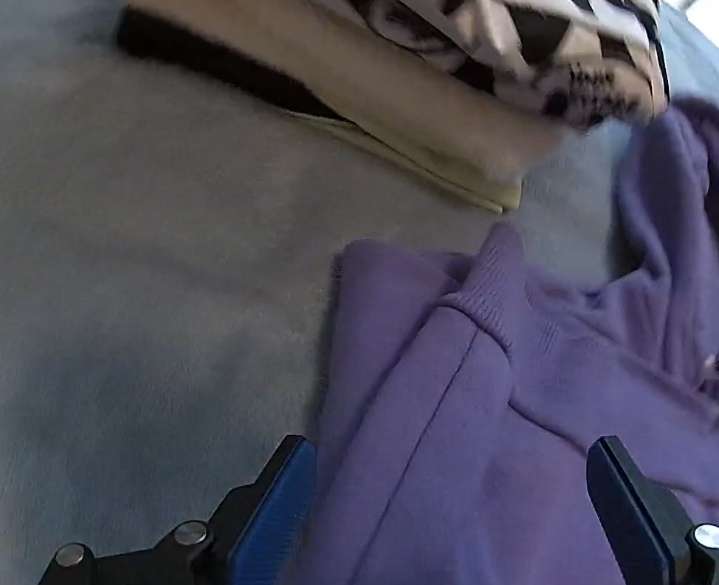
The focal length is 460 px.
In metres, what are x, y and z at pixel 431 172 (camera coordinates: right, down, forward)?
(0.034, -0.060, 0.220)

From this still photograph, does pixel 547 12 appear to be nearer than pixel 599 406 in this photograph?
Yes

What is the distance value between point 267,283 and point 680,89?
0.566m

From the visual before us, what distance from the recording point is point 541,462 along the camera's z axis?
0.166 m

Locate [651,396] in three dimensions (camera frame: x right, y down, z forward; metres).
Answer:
(0.150, 0.053, 0.196)

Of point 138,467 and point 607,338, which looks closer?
point 138,467

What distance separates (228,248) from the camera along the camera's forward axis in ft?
0.582

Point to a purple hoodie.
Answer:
[487,491]

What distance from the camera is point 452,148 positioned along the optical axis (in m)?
0.196

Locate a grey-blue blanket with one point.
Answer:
(44, 269)

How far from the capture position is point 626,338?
209 mm

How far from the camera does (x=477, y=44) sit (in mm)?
138

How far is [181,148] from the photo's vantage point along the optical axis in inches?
7.47

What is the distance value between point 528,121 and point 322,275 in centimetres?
11.1

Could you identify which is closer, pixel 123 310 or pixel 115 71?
pixel 123 310

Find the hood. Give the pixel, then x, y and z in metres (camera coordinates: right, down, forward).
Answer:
[694,217], at (0.223, -0.056, 0.244)

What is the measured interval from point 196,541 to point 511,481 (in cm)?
13.1

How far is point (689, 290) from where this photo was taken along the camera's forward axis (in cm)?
23.6

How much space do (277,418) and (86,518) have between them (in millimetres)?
80

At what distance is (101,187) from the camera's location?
0.169 m
